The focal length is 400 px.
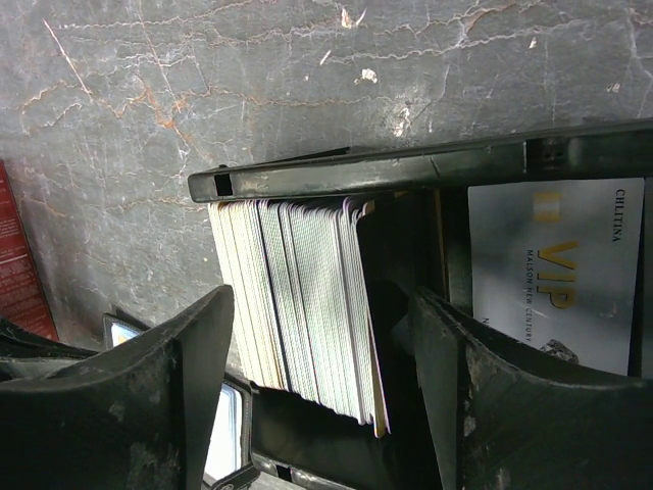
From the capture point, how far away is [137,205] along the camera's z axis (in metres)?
0.28

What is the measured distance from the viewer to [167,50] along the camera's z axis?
0.23m

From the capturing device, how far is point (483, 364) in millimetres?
80

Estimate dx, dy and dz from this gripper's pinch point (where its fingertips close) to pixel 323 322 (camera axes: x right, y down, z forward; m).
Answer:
(0.002, 0.011, 0.001)

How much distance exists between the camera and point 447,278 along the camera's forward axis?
174mm

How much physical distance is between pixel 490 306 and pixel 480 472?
0.09 m

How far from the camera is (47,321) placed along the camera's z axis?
41.5cm

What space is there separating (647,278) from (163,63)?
25.5cm

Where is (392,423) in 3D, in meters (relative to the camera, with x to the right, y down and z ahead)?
(0.026, 0.067, 0.151)

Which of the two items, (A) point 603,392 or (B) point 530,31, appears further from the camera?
(B) point 530,31

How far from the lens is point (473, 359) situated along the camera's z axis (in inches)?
3.31

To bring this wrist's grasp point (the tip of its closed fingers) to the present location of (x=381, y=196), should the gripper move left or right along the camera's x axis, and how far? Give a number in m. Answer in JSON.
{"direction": "right", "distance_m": 0.021}

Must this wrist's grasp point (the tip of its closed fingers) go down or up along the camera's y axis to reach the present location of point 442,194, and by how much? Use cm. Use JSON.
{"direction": "up", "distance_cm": 3.9}

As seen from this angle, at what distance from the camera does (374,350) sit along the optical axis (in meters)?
0.14

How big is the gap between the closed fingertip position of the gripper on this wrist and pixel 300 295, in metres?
0.008

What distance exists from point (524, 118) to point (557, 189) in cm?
2.9

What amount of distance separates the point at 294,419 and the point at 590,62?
17.4cm

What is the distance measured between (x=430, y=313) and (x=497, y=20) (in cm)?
10.9

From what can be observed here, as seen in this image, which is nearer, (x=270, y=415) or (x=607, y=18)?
(x=607, y=18)

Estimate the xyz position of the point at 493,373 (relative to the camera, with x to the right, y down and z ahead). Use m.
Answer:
(0.032, 0.024, 0.075)

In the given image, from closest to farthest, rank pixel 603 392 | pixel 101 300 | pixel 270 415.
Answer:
pixel 603 392, pixel 270 415, pixel 101 300

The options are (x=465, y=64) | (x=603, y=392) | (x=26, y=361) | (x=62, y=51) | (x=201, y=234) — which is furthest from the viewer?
(x=26, y=361)

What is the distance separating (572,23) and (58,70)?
0.32 metres

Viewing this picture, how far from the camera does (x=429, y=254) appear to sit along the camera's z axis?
0.17m

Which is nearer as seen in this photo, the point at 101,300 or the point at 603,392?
the point at 603,392

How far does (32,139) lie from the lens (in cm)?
33.4

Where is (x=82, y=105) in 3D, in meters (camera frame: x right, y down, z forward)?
(-0.174, -0.101, 0.284)
